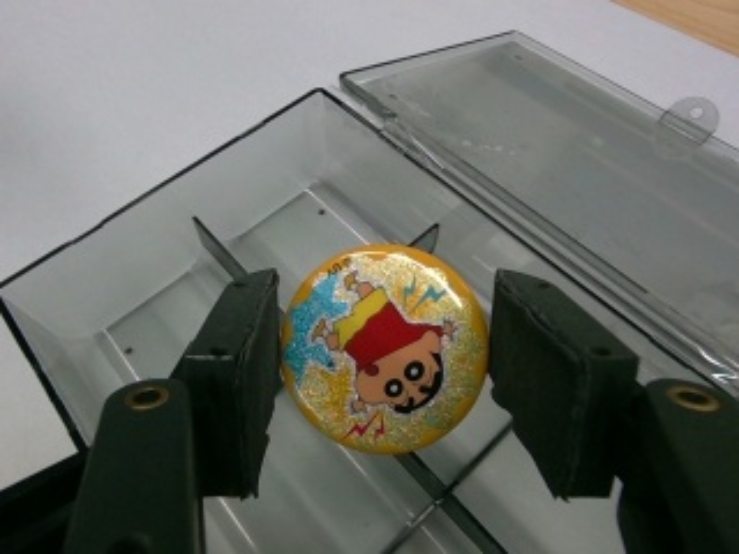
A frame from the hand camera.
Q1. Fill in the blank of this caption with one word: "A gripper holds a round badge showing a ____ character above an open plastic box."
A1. cartoon

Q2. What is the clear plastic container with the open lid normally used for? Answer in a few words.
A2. storing and sorting small items

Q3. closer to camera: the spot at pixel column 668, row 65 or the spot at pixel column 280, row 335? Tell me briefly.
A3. It looks like the spot at pixel column 280, row 335 is nearer.

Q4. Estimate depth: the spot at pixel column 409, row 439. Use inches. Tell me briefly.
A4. About 3.5 inches.

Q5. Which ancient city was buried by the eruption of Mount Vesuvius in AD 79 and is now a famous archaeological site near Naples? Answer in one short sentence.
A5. The city was Pompeii.

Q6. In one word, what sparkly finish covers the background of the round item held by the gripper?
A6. Glitter

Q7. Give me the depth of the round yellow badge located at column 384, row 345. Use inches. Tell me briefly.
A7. Its depth is about 3.5 inches.

